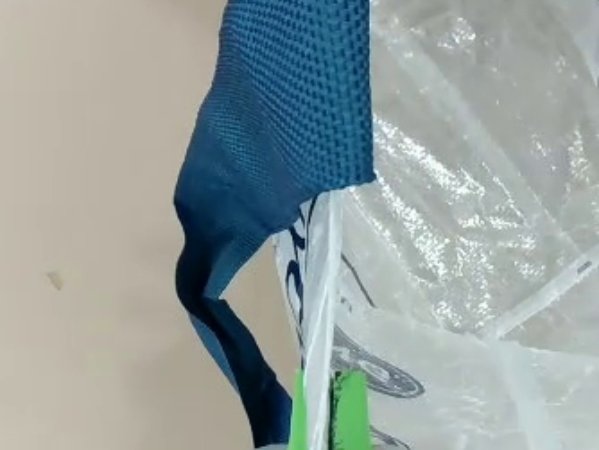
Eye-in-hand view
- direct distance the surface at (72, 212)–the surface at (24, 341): 0.092 m
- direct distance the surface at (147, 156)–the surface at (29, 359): 0.154 m
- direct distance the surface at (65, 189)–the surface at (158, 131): 0.072 m
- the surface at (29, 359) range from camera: 0.397 m
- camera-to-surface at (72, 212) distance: 0.396 m
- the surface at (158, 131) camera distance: 0.393 m
